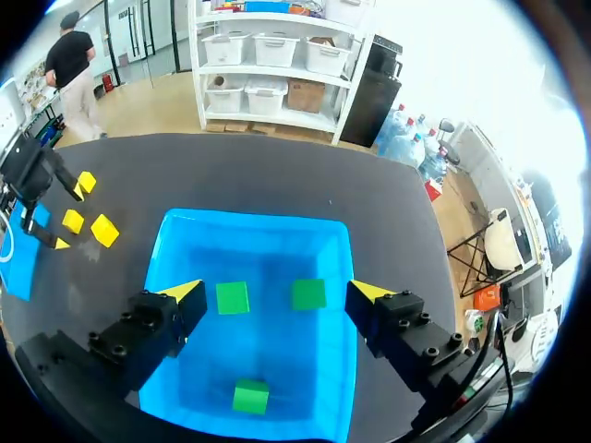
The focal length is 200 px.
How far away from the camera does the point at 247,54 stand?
1.004 meters

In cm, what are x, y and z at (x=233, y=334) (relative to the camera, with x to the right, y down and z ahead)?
(-5.3, 12.4, 17.1)

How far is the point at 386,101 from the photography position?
3.622 ft

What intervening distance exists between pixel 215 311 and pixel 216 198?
14.8 centimetres

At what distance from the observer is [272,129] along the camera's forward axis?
1.412 meters

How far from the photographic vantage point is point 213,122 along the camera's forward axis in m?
1.382

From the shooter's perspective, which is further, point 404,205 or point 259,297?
point 404,205

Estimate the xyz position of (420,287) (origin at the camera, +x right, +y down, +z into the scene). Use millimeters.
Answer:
(199, 105, 218)

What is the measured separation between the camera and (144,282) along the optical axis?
0.185m

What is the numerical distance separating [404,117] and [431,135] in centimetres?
26.4

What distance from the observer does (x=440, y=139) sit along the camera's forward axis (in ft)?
3.503

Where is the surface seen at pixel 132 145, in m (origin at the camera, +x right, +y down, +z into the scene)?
(-0.322, -0.149, 0.304)

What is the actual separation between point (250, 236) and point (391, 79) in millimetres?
1452

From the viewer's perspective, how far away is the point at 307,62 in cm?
96.5

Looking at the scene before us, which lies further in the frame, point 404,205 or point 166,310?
point 404,205

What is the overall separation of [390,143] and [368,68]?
574mm

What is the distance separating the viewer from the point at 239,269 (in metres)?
0.206

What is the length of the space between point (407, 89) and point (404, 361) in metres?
2.142

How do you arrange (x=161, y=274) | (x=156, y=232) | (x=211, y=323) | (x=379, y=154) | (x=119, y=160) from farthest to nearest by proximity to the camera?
(x=379, y=154), (x=119, y=160), (x=156, y=232), (x=211, y=323), (x=161, y=274)

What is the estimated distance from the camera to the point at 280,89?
115.7 centimetres

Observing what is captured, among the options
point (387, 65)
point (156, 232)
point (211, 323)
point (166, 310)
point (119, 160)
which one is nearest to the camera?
point (166, 310)

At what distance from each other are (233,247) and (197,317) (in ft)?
0.355

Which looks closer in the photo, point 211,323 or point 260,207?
point 211,323
